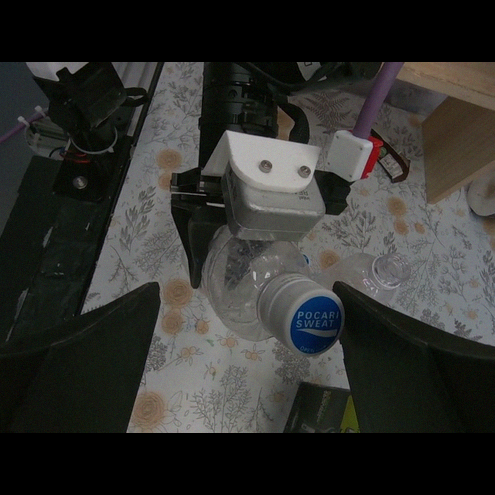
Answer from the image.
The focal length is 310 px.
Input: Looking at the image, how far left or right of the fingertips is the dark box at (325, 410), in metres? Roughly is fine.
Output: right by 0.08m
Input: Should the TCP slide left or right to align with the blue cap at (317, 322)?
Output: right
